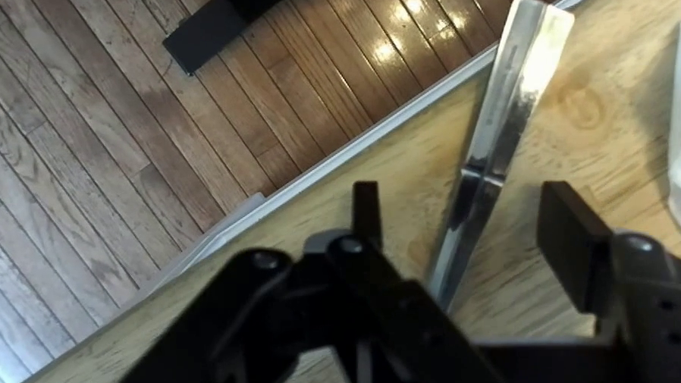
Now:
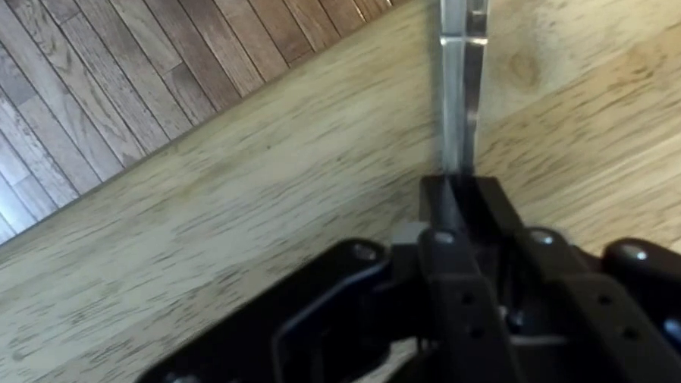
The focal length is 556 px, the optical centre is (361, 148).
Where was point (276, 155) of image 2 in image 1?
hidden
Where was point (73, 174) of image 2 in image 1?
[39, 284]
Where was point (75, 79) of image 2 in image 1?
[41, 187]
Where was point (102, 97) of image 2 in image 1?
[70, 203]
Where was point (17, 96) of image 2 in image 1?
out of view
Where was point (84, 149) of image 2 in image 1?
[51, 258]
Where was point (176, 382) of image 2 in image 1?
on the gripper
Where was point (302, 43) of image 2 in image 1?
[269, 137]
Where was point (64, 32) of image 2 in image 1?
[30, 142]
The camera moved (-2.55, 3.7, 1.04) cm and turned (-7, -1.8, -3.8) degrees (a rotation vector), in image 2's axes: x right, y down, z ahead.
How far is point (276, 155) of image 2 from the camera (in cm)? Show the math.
In image 1: hidden, so can't triangulate
Depth by eye ≈ 17.8 cm
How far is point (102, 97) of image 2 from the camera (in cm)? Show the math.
In image 1: (70, 203)
Lens distortion: small
Corrected for the turn = (70, 203) rotated by (7, 1.8, 3.8) degrees = (92, 116)
Parallax in y = 116 - 97 = 19 px
Pixels from centre = 116 - 148 = -32 px
Depth = (focal length × move down - pixels from centre × move ahead) / parallax = (556 × 3.7 - (-32) × 1.04) / 19 = (2057.2 - (-33.28)) / 19 = 2090.48 / 19 = 110.0 cm
